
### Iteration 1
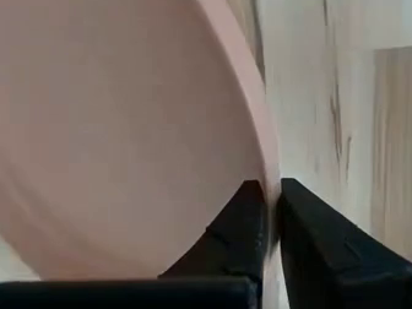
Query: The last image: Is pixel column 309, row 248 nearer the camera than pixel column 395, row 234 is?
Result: Yes
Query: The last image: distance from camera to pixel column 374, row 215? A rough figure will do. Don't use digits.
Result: Twenty-three centimetres

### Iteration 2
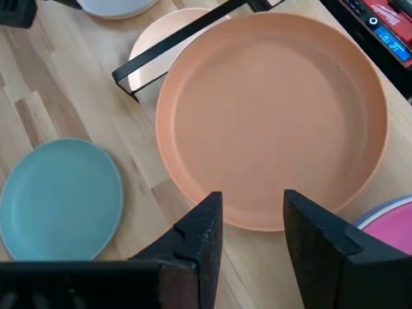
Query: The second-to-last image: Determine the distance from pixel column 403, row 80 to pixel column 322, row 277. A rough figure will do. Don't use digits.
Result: Seventeen centimetres

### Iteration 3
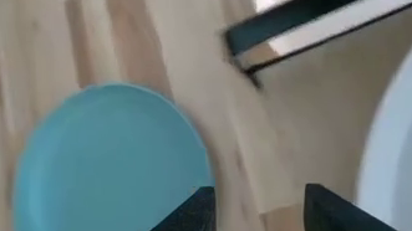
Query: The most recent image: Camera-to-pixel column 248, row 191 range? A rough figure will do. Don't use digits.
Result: Thirty-one centimetres
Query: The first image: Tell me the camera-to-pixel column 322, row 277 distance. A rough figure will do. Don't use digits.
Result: Seven centimetres
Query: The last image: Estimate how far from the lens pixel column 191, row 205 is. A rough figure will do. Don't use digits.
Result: Nine centimetres
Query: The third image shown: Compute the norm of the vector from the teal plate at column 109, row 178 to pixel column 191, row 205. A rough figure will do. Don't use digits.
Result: Twenty-eight centimetres
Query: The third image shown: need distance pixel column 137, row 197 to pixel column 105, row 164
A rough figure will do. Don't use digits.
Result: Four centimetres
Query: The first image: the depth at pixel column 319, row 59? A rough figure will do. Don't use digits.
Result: Twenty centimetres
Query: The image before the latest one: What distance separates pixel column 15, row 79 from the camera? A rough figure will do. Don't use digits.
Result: Forty-nine centimetres
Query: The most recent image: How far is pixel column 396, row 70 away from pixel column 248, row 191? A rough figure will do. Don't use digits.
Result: Fourteen centimetres
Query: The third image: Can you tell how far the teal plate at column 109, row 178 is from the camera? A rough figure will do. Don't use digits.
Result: Thirty-five centimetres
